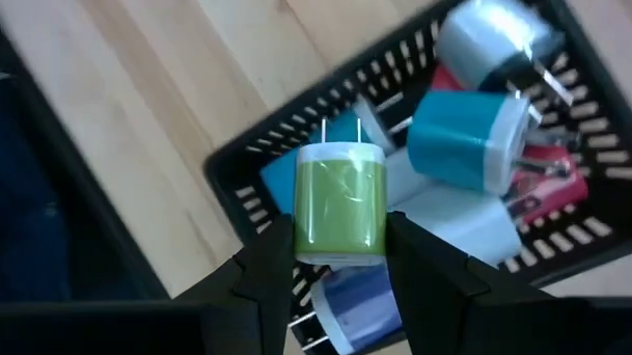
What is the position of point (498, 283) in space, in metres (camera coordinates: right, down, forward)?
(0.034, 0.020, 0.063)

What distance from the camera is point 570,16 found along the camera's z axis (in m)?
0.118

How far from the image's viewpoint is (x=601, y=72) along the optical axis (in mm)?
116

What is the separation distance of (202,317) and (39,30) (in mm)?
325

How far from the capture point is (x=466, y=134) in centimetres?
12.2

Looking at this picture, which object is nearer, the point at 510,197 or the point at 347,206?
the point at 347,206

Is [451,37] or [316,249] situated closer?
[316,249]

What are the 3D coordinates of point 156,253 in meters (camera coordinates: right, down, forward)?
(-0.121, 0.058, 0.255)

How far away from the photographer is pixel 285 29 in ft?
0.663

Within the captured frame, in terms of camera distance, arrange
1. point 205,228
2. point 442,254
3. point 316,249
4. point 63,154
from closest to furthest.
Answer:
point 442,254 < point 316,249 < point 205,228 < point 63,154

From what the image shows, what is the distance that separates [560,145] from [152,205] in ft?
0.820

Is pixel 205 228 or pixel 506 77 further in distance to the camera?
pixel 205 228

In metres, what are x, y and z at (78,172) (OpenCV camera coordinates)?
(-0.186, -0.004, 0.262)

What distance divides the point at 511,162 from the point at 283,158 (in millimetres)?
97

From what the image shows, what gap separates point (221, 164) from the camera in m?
0.160

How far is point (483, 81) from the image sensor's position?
0.419ft

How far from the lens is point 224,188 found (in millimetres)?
163

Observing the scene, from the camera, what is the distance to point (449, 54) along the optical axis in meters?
0.135

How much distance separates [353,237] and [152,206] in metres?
0.201

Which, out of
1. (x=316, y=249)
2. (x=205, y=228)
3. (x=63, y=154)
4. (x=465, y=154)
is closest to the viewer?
(x=316, y=249)

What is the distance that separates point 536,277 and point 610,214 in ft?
0.119

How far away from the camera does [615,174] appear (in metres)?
0.126

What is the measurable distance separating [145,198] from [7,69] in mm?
151
